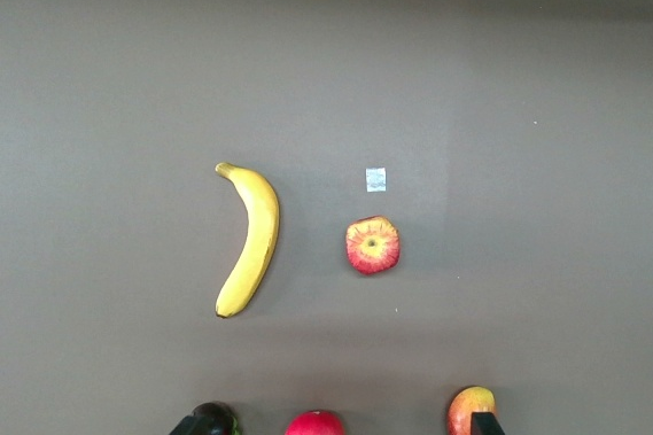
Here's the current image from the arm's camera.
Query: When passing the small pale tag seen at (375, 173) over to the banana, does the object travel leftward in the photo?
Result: Yes.
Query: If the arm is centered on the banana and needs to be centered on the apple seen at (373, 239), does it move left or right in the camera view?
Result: Right.
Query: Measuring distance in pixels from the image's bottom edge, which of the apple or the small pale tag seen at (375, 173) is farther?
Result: The small pale tag.
